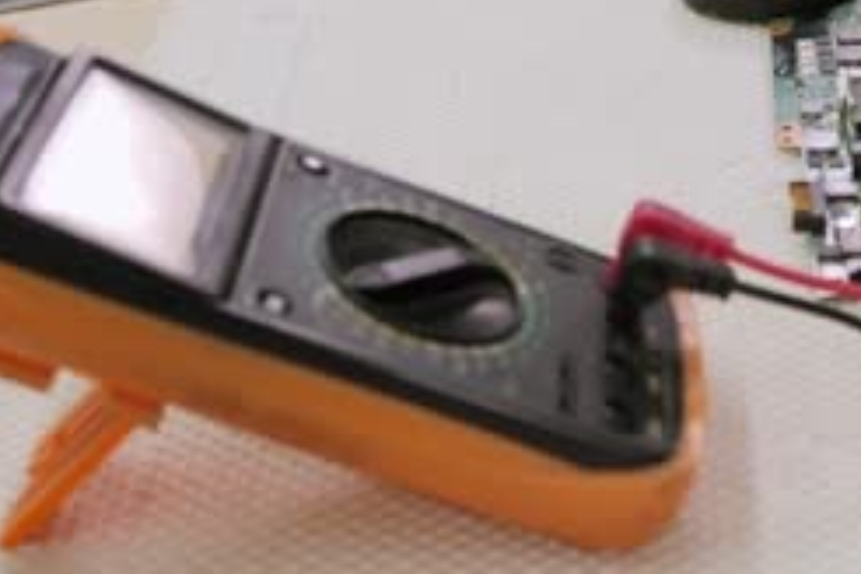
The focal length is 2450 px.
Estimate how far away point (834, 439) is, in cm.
73.4
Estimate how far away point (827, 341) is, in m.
0.766
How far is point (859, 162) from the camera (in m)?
0.823
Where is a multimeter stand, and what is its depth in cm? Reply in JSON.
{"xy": [61, 439], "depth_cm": 70.9}
